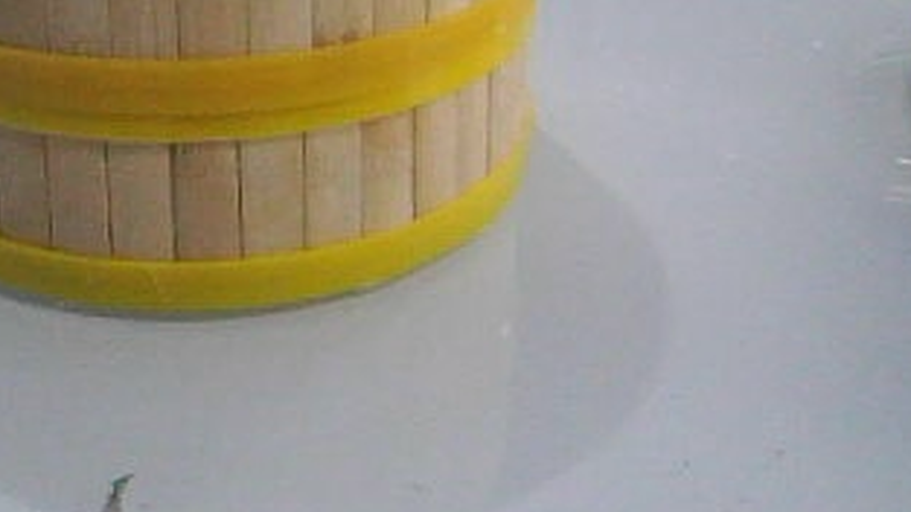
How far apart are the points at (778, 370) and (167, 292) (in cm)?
16.6
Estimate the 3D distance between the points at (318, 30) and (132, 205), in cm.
7.0
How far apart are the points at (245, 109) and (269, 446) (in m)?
0.087
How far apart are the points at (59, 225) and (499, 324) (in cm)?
12.6
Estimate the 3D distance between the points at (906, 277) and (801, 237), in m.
0.033
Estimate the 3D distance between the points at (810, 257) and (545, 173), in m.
0.088
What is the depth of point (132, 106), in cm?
37.7
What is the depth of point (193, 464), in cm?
35.1
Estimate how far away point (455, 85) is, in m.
0.410
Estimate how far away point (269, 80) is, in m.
0.377
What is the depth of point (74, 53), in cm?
37.5
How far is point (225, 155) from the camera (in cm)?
38.4
